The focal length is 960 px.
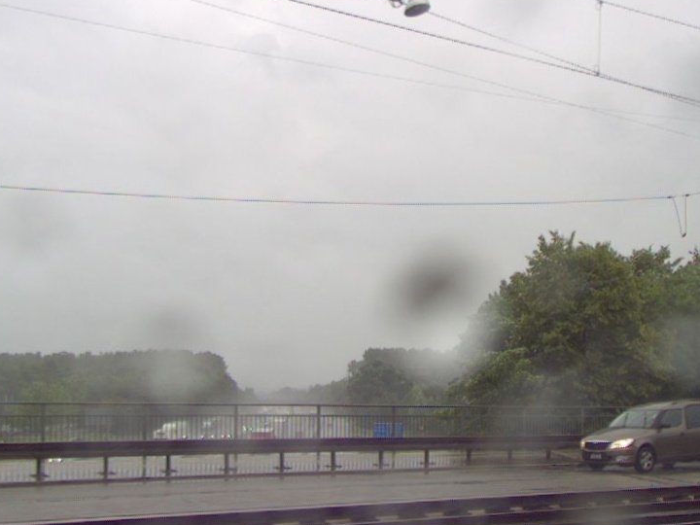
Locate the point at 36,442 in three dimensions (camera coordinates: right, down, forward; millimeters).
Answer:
(-5935, 3265, 17701)

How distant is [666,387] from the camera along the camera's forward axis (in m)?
38.2

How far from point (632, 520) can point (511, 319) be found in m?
27.8

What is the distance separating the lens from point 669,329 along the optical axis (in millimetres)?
38905

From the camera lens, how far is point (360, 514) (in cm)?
1112

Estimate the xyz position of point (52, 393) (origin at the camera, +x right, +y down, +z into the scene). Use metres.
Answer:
(-6.82, 2.86, 21.47)

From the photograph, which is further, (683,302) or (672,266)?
(672,266)

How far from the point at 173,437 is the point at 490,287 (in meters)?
23.7

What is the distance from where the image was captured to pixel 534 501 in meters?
10.8

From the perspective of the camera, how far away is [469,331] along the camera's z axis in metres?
38.8

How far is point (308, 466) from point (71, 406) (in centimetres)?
594

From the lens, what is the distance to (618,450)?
22.5m

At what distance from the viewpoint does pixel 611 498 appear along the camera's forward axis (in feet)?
37.6

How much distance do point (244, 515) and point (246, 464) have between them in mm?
9150

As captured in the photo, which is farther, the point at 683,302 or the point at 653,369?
the point at 683,302

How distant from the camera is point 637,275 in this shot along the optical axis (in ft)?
126

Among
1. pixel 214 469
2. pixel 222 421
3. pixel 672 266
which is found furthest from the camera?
pixel 672 266

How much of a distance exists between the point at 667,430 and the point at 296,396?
926cm

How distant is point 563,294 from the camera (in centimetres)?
3585

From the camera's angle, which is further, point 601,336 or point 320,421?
point 601,336

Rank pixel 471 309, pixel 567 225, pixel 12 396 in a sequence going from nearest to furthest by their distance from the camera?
1. pixel 12 396
2. pixel 567 225
3. pixel 471 309

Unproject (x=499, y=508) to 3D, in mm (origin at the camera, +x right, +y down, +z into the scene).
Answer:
(1674, 2646, 10539)

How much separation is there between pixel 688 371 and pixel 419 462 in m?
20.0
